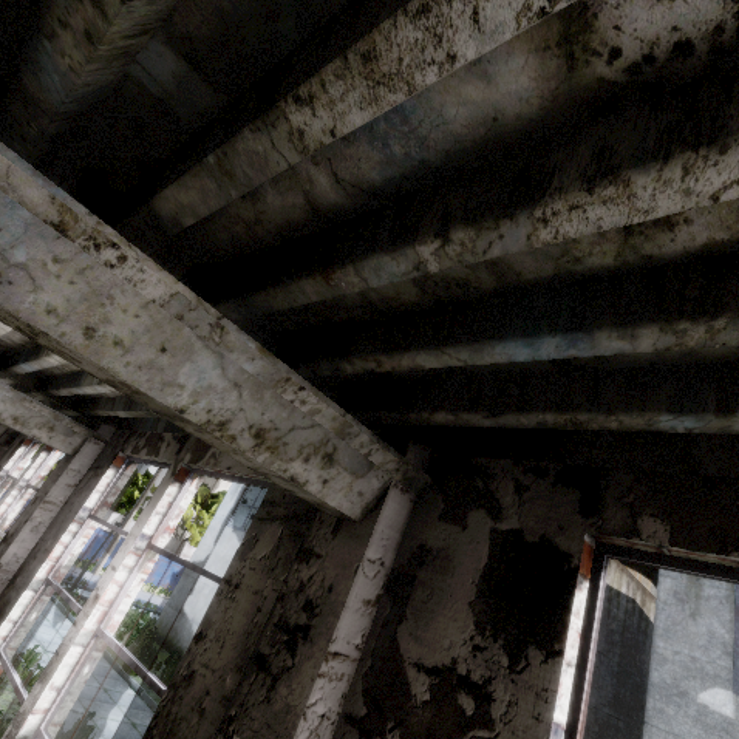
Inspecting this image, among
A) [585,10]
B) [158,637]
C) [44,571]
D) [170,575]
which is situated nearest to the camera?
[585,10]

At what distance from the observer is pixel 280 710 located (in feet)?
8.23

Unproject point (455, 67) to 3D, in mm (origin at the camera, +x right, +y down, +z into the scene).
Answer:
(182, -638, 998)

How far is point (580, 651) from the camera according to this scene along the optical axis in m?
2.10

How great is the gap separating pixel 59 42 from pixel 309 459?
6.24 ft

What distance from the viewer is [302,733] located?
241 cm

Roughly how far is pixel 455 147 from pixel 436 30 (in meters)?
0.42

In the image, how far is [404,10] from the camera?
0.94 meters

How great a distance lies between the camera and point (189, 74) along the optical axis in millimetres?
1523

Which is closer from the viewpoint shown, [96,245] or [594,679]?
[96,245]

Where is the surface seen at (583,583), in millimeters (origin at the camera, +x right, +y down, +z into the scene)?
(954, 942, 2187)

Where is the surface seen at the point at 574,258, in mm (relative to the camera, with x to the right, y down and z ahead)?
(659, -356, 1528)

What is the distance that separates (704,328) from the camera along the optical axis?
1.34 m

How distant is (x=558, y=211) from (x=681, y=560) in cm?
167

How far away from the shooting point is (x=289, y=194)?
1.81 meters

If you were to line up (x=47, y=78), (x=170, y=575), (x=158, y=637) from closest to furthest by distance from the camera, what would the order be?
(x=47, y=78) < (x=158, y=637) < (x=170, y=575)

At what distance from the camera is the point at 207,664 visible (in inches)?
134

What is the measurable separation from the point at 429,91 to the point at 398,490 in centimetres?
219

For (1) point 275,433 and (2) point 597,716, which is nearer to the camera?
(1) point 275,433

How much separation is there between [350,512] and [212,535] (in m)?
22.4

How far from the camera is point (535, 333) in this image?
1670 millimetres

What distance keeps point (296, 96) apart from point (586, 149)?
0.73 meters

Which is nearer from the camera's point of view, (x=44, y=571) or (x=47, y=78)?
(x=47, y=78)
